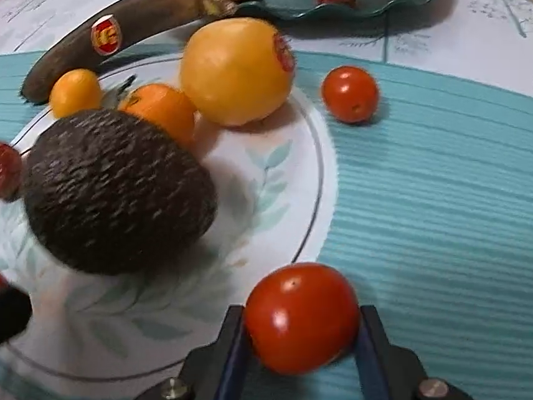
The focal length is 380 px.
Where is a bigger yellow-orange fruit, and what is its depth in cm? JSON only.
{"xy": [238, 65], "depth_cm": 15.0}
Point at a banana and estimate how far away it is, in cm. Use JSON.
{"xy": [159, 9], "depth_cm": 19.2}
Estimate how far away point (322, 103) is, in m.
0.192
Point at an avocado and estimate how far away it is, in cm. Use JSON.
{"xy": [114, 197], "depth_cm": 10.5}
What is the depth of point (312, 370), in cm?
10.9
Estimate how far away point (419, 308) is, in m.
0.131
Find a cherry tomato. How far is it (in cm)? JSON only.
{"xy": [301, 312], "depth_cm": 10.4}
